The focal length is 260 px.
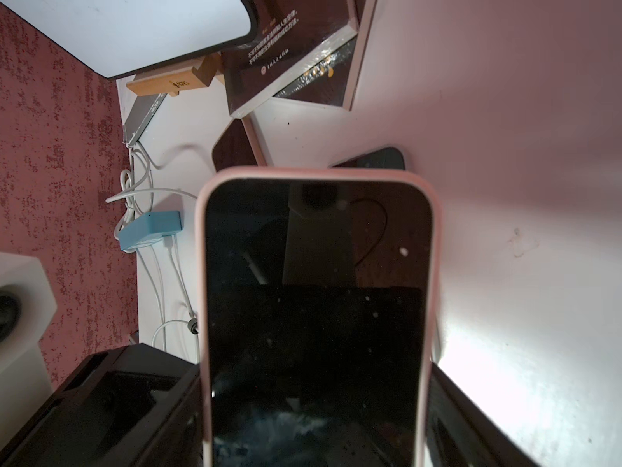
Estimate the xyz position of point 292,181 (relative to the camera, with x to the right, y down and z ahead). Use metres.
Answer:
(-0.006, -0.014, 0.078)

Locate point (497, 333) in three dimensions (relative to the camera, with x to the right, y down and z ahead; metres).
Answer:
(0.112, 0.056, 0.159)

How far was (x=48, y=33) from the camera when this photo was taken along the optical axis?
364 mm

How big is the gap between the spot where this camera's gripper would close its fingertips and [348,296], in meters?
0.04

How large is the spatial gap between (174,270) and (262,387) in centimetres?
40.7

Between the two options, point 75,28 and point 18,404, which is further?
point 75,28

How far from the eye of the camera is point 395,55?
18.1 centimetres

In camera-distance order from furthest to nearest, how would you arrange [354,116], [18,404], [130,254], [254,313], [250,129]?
1. [130,254]
2. [250,129]
3. [354,116]
4. [18,404]
5. [254,313]

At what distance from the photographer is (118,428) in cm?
13.4

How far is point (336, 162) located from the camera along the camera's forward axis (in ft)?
0.72

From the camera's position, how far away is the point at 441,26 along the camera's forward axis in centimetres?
16.2

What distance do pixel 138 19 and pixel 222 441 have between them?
320 millimetres

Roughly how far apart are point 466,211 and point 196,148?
343 millimetres

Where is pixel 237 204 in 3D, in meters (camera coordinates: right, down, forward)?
(-0.022, -0.008, 0.079)

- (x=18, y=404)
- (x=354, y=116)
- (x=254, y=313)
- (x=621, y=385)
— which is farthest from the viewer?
(x=354, y=116)

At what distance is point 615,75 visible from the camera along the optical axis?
0.12 meters

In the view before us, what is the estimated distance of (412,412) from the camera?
0.09 metres

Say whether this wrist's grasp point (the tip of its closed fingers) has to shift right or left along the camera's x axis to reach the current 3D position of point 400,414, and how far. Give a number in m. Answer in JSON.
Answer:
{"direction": "right", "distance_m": 0.029}

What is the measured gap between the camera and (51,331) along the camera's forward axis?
52.9 centimetres

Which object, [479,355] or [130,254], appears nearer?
[479,355]

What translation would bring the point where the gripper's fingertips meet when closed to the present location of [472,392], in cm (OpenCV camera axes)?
(10.4, 4.6, 7.4)

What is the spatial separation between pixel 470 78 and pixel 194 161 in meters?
0.34

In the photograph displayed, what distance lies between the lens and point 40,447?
0.10 m

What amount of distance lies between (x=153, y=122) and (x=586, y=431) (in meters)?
0.59

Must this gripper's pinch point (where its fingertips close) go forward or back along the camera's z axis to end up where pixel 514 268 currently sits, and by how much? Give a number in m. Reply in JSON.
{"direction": "forward", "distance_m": 0.055}

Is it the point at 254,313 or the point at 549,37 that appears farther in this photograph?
the point at 549,37

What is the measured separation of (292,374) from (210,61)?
274 mm
